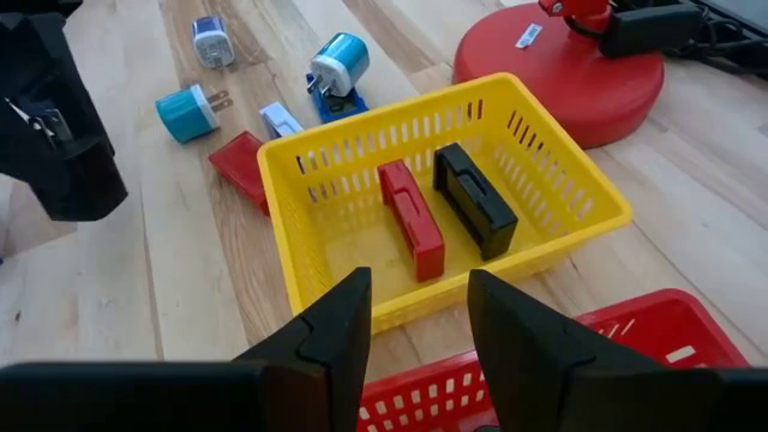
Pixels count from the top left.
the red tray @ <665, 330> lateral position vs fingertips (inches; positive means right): 4.1
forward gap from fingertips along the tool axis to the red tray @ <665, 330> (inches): 1.4
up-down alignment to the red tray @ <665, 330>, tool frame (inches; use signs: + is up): -1.7
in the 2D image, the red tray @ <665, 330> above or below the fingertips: below
